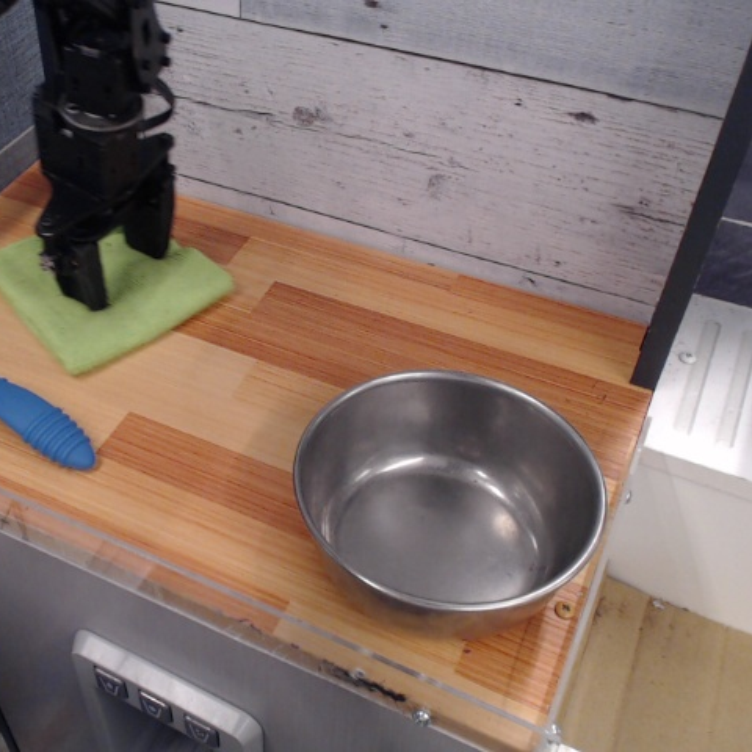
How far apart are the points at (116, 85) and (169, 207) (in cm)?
10.4
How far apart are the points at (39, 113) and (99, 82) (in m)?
0.04
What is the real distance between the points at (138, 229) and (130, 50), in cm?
12.6
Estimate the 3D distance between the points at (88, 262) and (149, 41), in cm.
11.3
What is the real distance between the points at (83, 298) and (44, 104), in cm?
10.0
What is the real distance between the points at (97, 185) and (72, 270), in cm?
4.5
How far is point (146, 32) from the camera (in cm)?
43.7
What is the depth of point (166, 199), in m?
0.53
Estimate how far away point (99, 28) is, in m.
0.44
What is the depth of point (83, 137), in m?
0.46
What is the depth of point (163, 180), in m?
0.52
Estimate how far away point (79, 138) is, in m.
0.46
